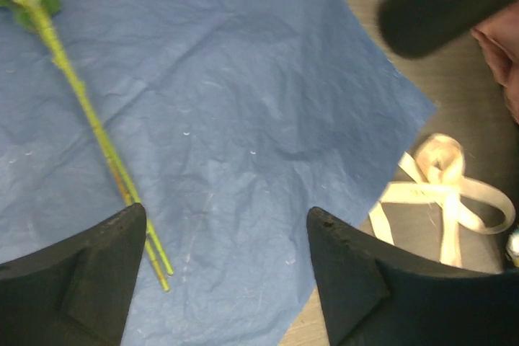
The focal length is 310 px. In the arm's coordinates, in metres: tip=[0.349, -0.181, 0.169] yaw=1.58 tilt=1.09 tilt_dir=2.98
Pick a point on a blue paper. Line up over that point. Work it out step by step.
Blue paper: at (263, 113)
Spot straight below the gripper: (175, 223)
Gap right in the picture ≈ 0.088 m
Gap up in the picture ≈ 0.117 m
Picture right, in the arm's axes = (cos(yaw), sin(yaw)) = (cos(1.58), sin(1.58)) = (-0.009, 1.000)
Picture up, in the arm's axes = (-sin(yaw), cos(yaw)) = (-1.000, -0.009)
Move = gap right × picture right + gap up × picture up = 0.088 × (-0.009, 1.000) + 0.117 × (-1.000, -0.009) = (-0.118, 0.087) m
Goal = tip + move = (0.349, -0.181) + (-0.118, 0.087) = (0.231, -0.094) m
Length of the move = √((-0.118)² + 0.087²) = 0.147 m
Lined up before the move (within 0.02 m)? 0.147 ≥ 0.02, so no
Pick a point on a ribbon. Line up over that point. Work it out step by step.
Ribbon: at (435, 169)
Spot straight below the gripper: (175, 223)
Gap right in the picture ≈ 0.327 m
Gap up in the picture ≈ 0.072 m
Picture right, in the arm's axes = (cos(yaw), sin(yaw)) = (cos(1.58), sin(1.58)) = (-0.009, 1.000)
Picture up, in the arm's axes = (-sin(yaw), cos(yaw)) = (-1.000, -0.009)
Move = gap right × picture right + gap up × picture up = 0.327 × (-0.009, 1.000) + 0.072 × (-1.000, -0.009) = (-0.075, 0.326) m
Goal = tip + move = (0.349, -0.181) + (-0.075, 0.326) = (0.274, 0.145) m
Length of the move = √((-0.075)² + 0.326²) = 0.335 m
Lined up before the move (within 0.02 m)? 0.335 ≥ 0.02, so no
